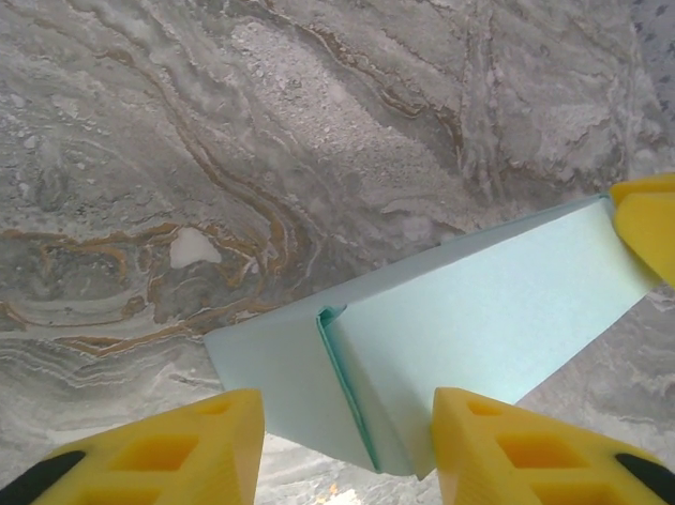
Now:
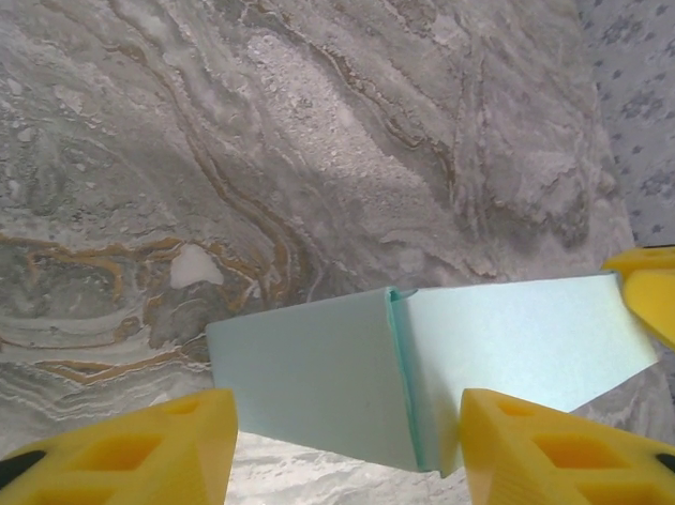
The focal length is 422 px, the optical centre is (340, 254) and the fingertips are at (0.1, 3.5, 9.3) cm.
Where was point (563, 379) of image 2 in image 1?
[545, 336]
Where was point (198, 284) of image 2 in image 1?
[197, 263]
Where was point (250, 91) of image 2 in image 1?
[236, 79]
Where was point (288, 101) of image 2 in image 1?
[276, 84]
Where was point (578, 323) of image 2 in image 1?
[557, 272]
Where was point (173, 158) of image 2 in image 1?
[165, 150]
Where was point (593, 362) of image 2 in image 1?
[581, 305]
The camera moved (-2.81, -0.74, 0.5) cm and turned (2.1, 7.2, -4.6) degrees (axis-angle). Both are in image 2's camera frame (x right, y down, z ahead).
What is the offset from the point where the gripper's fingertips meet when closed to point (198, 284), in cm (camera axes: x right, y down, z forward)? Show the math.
Match in image 1: (197, 263)
Lens distortion: small
Corrected for the turn = (197, 263) rotated by (-2.1, -7.2, 4.6) degrees = (134, 265)
Parallax in x = 134 - 198 = -64 px
Pixels from centre = 134 - 340 = -206 px
Depth = (focal length * move right - pixels from centre * move ahead) / parallax = (422 * (-2.81) - (-206) * 0.5) / (-64) = (-1185.82 - (-103)) / (-64) = -1082.82 / (-64) = 16.9 cm
Right of the camera = (x - centre x) * depth / focal length = (198 - 340) * 16.9 / 422 = -5.7 cm
Down from the camera = (y - centre y) * depth / focal length = (284 - 254) * 16.9 / 422 = 1.2 cm
From the fingertips = (right, down, depth) - fingertips = (-5.7, 1.2, 16.9) - (0.1, 3.5, 9.3) = (-5.8, -2.3, 7.6) cm
Between the fingers? no
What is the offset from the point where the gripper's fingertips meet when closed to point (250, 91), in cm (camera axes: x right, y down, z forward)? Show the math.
Match in image 1: (236, 79)
Lens distortion: small
Corrected for the turn = (236, 79) rotated by (-2.1, -7.2, 4.6) degrees = (194, 81)
Parallax in x = 194 - 250 = -56 px
Pixels from centre = 194 - 340 = -146 px
Depth = (focal length * move right - pixels from centre * move ahead) / parallax = (422 * (-2.81) - (-146) * 0.5) / (-56) = (-1185.82 - (-73)) / (-56) = -1112.82 / (-56) = 19.9 cm
Right of the camera = (x - centre x) * depth / focal length = (250 - 340) * 19.9 / 422 = -4.2 cm
Down from the camera = (y - centre y) * depth / focal length = (91 - 254) * 19.9 / 422 = -7.7 cm
From the fingertips = (right, down, depth) - fingertips = (-4.2, -7.7, 19.9) - (0.1, 3.5, 9.3) = (-4.3, -11.2, 10.6) cm
Between the fingers? no
